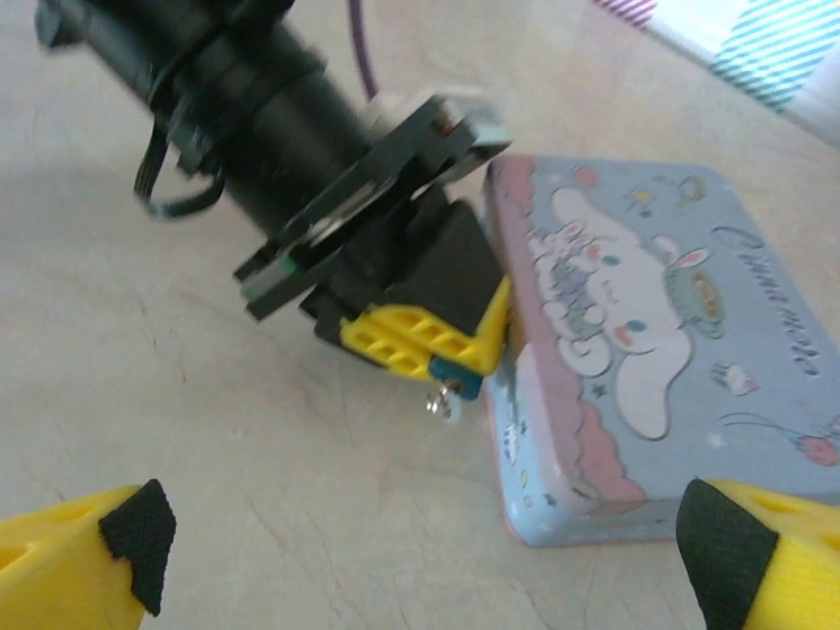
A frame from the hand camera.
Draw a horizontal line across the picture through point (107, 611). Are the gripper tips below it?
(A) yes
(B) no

(B) no

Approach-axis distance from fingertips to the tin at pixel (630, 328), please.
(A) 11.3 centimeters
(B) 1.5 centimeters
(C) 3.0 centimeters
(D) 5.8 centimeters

(A) 11.3 centimeters

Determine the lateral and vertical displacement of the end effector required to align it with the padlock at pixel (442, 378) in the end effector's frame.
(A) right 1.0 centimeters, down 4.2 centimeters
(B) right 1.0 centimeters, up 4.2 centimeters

(A) right 1.0 centimeters, down 4.2 centimeters

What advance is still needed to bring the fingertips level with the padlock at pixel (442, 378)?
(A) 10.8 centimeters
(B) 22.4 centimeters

(A) 10.8 centimeters

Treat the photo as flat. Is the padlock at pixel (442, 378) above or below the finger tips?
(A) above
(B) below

(A) above

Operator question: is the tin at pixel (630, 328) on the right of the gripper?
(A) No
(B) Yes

(B) Yes

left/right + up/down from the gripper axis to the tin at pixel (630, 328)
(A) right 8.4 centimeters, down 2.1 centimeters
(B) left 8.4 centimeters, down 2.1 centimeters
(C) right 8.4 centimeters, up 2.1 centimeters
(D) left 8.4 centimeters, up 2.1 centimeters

(A) right 8.4 centimeters, down 2.1 centimeters

